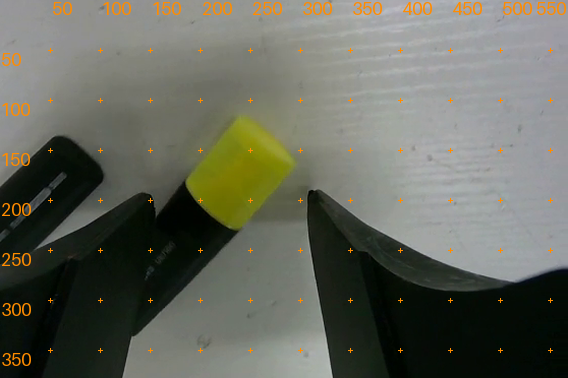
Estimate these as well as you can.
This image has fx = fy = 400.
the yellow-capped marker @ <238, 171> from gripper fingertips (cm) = 1.7
